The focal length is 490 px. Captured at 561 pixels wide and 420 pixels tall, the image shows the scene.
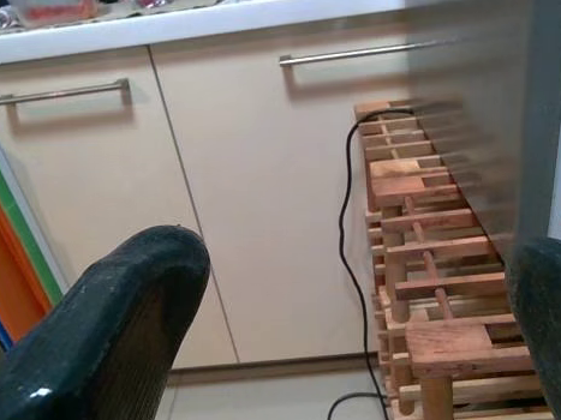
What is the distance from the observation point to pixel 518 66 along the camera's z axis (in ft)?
0.911

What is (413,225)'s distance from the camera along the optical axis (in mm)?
437

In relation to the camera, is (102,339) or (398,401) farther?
(398,401)

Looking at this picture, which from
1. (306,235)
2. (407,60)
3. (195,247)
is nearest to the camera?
(195,247)

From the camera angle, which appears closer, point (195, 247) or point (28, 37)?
point (195, 247)

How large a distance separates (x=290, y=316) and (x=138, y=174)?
1.268 ft

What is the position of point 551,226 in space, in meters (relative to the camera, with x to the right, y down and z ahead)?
(0.186, 0.011, 0.322)

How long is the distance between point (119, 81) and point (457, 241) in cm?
55.6

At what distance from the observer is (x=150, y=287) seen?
76mm

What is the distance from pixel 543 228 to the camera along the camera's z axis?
32.2 cm

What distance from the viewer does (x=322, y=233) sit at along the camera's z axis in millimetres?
842

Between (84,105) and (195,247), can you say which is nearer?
(195,247)

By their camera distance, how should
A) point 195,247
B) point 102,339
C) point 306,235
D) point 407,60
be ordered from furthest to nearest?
point 306,235, point 407,60, point 195,247, point 102,339

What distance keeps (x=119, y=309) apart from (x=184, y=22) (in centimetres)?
68.1

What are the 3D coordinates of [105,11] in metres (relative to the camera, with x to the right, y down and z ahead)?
(-0.274, -0.312, 0.776)

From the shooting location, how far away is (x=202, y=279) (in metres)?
0.100

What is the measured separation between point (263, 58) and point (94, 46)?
24.2cm

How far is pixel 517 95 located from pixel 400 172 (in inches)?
9.22

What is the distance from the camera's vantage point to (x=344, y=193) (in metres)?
0.799

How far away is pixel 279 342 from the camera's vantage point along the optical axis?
98.7 centimetres

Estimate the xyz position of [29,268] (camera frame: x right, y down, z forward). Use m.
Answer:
(-0.449, 0.104, 0.904)

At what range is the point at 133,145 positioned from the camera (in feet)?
2.598

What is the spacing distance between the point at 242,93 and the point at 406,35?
0.250m
